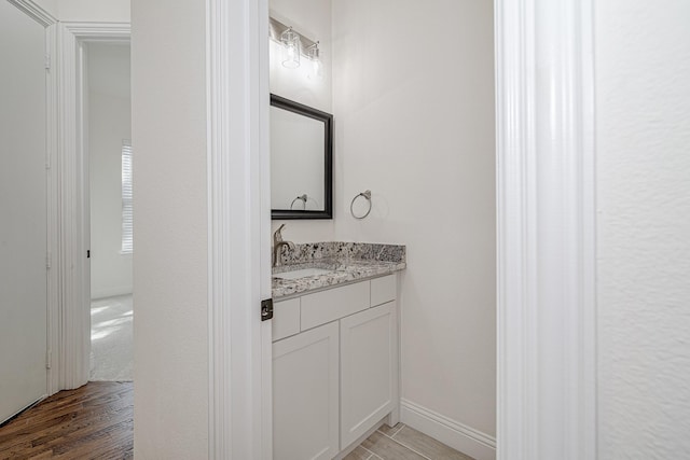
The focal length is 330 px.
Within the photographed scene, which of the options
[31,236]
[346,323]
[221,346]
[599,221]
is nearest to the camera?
[599,221]

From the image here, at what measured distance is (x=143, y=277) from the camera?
1308 millimetres

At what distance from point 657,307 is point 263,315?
94cm

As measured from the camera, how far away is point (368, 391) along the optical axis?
5.68 feet

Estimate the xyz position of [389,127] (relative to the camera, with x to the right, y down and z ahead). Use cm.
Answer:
(27, -62, 202)

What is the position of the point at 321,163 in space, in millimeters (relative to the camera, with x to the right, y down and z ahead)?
(-157, -454, 2246)

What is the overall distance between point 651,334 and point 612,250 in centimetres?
9

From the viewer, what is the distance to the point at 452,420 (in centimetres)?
176

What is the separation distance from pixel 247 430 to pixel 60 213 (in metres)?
2.08

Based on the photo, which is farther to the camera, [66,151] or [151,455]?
[66,151]

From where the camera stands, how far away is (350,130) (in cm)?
222

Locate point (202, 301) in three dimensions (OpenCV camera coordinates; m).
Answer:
(-0.44, 0.22, 1.03)

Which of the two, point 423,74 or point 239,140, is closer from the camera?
point 239,140

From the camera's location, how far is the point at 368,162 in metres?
2.13

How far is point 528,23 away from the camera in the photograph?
40cm

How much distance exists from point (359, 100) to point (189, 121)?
133 centimetres

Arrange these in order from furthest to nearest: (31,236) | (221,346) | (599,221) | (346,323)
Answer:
(31,236) > (346,323) > (221,346) > (599,221)

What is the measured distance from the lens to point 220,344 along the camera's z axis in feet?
3.18

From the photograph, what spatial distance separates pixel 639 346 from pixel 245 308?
0.90m

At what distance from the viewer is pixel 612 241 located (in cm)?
36

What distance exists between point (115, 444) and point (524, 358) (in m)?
2.14

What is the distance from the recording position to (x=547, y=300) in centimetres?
39

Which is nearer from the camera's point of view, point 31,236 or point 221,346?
point 221,346
